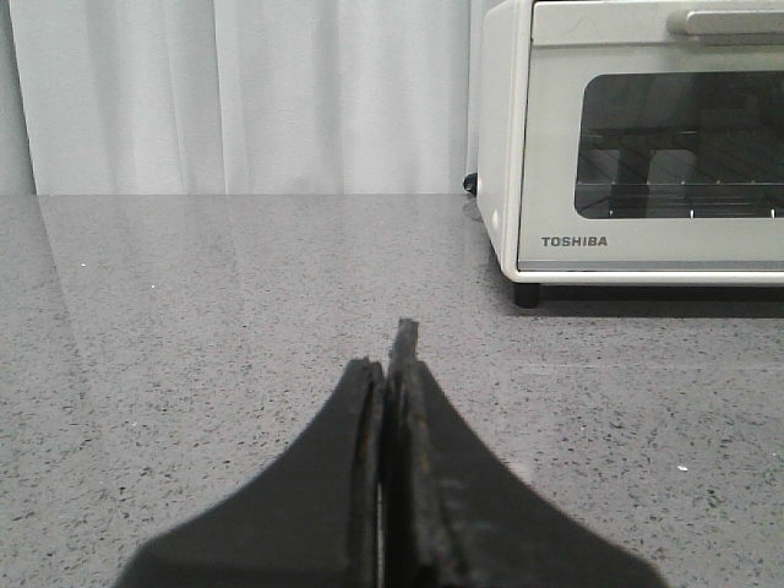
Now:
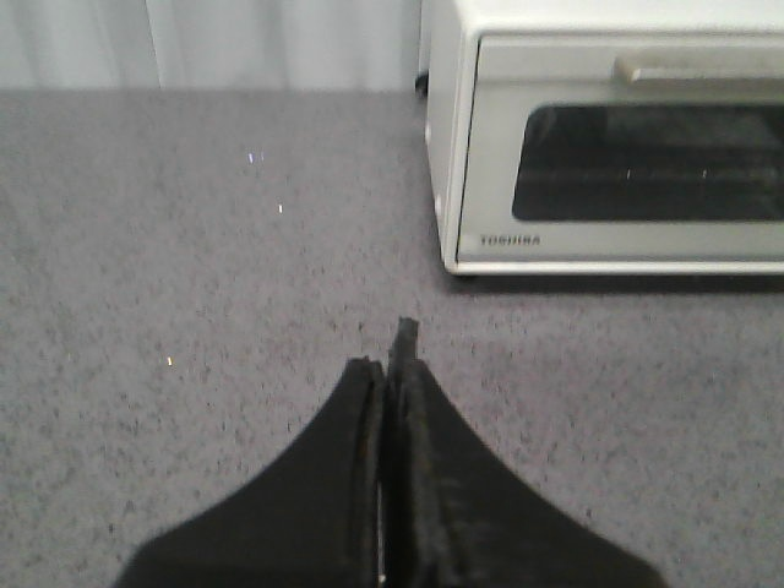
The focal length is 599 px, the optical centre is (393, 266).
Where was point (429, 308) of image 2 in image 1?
[489, 325]
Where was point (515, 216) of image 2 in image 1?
[577, 212]
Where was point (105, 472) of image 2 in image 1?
[125, 443]
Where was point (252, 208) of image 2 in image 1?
[305, 260]
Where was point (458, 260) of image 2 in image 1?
[519, 267]
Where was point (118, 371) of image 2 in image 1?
[153, 367]
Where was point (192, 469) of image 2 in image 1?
[223, 442]
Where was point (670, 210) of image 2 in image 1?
[746, 203]
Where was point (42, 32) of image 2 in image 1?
[126, 143]
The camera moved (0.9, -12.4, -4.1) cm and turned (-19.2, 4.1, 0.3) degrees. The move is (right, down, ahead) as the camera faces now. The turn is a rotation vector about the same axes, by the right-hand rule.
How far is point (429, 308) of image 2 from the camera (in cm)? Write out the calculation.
In image 1: (489, 325)
Lens distortion: small
Corrected for the turn = (489, 325) rotated by (19.2, -4.1, -0.3) degrees = (447, 121)
Disparity in y = 121 - 308 = -187 px
Pixels from centre = 121 - 266 = -145 px
Depth = (focal length · move down - pixels from centre · move ahead) / disparity = (599 · (-12.4) - (-145) · (-4.1)) / (-187) = (-7427.6 - 594.5) / (-187) = -8022.1 / (-187) = 42.9 cm
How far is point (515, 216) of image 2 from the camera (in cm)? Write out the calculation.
In image 1: (577, 212)
Lens distortion: small
Corrected for the turn = (577, 212) rotated by (19.2, -4.1, -0.3) degrees = (544, -3)
Disparity in y = -3 - 216 = -219 px
Pixels from centre = -3 - 266 = -269 px
Depth = (focal length · move down - pixels from centre · move ahead) / disparity = (599 · (-12.4) - (-269) · (-4.1)) / (-219) = (-7427.6 - 1102.9) / (-219) = -8530.5 / (-219) = 39.0 cm
